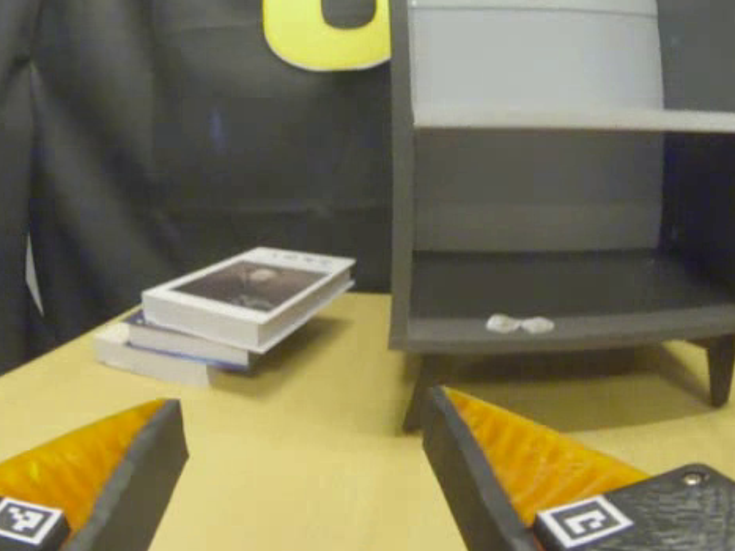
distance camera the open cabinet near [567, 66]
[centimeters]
61.1 cm.
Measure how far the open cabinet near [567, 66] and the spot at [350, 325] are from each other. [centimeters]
55.2 cm.
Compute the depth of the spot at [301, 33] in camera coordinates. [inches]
33.1 in.
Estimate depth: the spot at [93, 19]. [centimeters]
84.4 cm.
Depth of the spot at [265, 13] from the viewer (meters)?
0.836 m.
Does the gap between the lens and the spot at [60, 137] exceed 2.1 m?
No.
